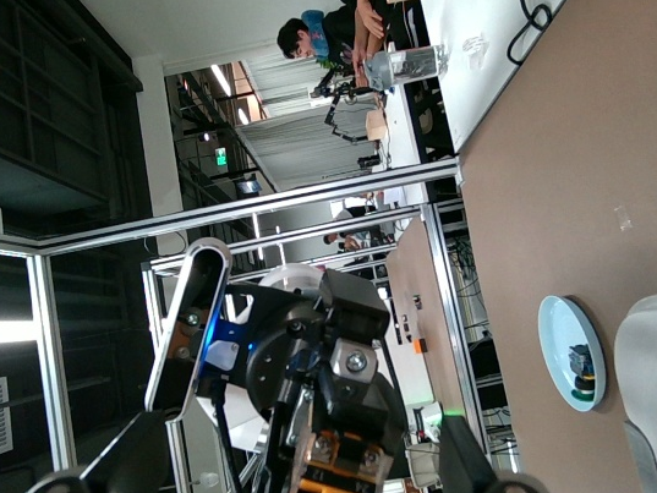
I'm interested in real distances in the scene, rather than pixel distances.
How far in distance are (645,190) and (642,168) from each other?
0.024 m

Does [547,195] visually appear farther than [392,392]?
Yes

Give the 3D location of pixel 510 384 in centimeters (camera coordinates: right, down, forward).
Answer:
(44.5, 33.8, 113.7)

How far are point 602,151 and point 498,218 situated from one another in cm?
44.5

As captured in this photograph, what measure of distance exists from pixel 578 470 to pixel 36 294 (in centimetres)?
133.7

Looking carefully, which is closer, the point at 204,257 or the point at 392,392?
the point at 392,392

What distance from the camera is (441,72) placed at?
1.243 meters

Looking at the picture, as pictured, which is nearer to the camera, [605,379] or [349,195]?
[605,379]

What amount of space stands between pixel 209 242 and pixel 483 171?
2.847ft

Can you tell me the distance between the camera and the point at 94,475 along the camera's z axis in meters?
0.114

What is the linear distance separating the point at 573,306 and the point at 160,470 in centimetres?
67.1

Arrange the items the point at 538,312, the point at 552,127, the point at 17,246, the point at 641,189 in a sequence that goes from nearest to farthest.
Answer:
the point at 641,189, the point at 552,127, the point at 538,312, the point at 17,246

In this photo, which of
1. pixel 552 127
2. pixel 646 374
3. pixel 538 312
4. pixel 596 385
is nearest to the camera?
pixel 646 374

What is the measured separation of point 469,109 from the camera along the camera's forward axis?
3.502 ft

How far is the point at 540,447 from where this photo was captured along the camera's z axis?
992 millimetres

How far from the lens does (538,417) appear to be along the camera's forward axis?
970 millimetres

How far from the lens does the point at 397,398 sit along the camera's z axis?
0.794ft

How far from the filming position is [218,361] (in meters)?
0.315

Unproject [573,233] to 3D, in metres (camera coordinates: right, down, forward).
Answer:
(0.358, -0.020, 0.682)

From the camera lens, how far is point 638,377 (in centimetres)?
30.0

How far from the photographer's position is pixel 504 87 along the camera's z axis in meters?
0.850

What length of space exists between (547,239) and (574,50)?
30.5cm

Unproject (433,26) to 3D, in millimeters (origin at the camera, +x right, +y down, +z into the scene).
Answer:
(277, -578, 1240)
